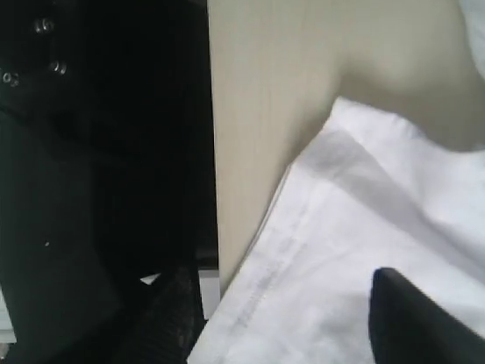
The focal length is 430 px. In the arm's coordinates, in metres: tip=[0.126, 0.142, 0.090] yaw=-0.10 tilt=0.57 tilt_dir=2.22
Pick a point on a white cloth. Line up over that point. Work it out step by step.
White cloth: at (373, 197)
Spot straight below the gripper: (359, 258)
Error right in the picture ≈ 0.006 m
Error up in the picture ≈ 0.030 m
Picture right, in the arm's axes = (cos(yaw), sin(yaw)) = (cos(-0.10), sin(-0.10)) = (0.995, -0.100)
Picture up, in the arm's axes = (-sin(yaw), cos(yaw)) = (0.100, 0.995)
Move = error right · picture right + error up · picture up = 0.006 · (0.995, -0.100) + 0.030 · (0.100, 0.995) = (0.009, 0.029) m
Target = tip + move = (0.126, 0.142) + (0.009, 0.029) = (0.135, 0.171) m
Length of the move = √(0.009² + 0.029²) = 0.030 m
Lined up already (within 0.02 m)? 0.030 ≥ 0.02, so no
